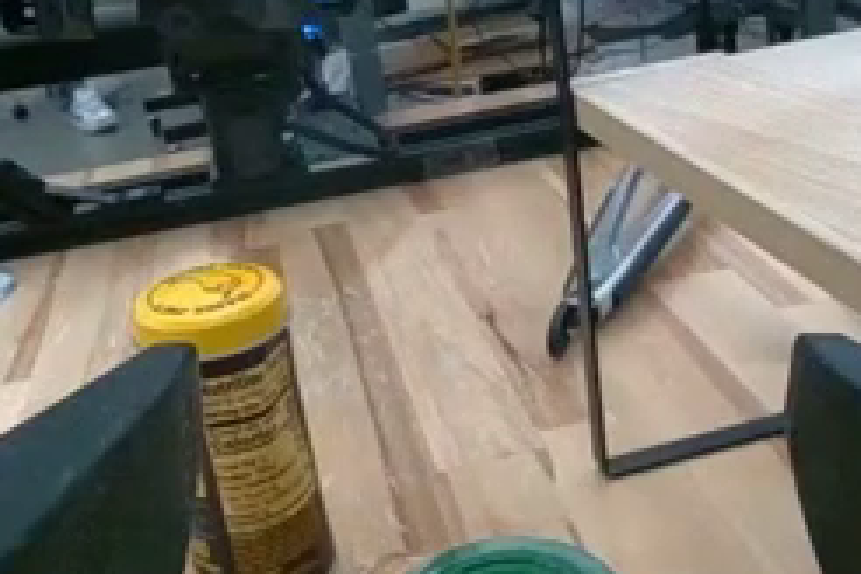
<question>Does the lid at (215, 309) have a width larger than 0.07 m?</question>
<answer>No</answer>
<question>How much distance separates the camera from the lid at (215, 309) (metres)? No need to be exact. Leave out the unit.</question>
<answer>0.35</answer>
